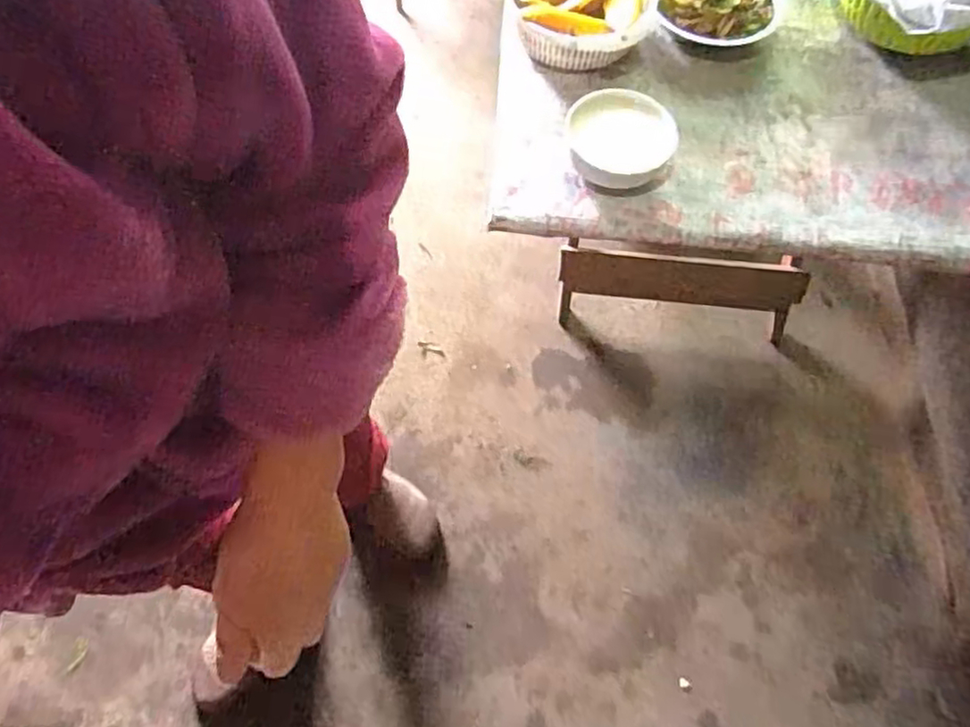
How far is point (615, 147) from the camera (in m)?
0.860
